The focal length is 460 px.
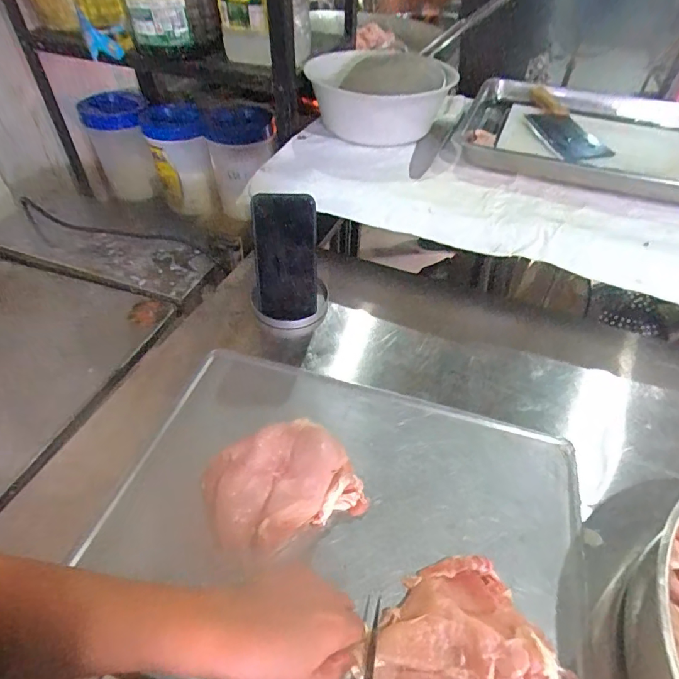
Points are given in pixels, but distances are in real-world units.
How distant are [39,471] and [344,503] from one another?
13.00 inches

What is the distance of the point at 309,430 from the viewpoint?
0.51m

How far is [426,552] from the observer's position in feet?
1.42

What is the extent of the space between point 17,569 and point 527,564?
0.41m

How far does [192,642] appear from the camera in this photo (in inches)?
11.96

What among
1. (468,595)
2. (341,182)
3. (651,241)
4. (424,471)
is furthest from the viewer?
(341,182)

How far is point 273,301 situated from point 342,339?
11.7 centimetres

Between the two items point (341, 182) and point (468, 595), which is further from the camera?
point (341, 182)

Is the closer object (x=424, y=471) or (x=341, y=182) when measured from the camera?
(x=424, y=471)

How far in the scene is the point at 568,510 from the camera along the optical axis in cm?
46.2

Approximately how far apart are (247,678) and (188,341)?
432 millimetres

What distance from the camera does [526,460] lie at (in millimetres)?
503

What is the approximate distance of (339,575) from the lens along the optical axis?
1.374ft

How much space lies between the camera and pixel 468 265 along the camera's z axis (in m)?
0.66

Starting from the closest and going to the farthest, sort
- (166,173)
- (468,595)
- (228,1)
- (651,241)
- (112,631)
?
1. (112,631)
2. (468,595)
3. (651,241)
4. (228,1)
5. (166,173)

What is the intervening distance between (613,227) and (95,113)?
1382 millimetres

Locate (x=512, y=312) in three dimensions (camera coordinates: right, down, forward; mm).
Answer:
(259, -41, 685)

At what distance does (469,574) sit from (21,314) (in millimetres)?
729

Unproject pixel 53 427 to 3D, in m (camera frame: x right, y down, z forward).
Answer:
(-0.347, 0.107, 0.555)

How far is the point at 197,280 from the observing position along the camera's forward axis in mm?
758

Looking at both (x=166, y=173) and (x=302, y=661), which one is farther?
(x=166, y=173)

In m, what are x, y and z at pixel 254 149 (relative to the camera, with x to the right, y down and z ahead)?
(-0.189, -0.423, 1.020)

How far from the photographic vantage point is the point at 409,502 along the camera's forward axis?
1.532ft
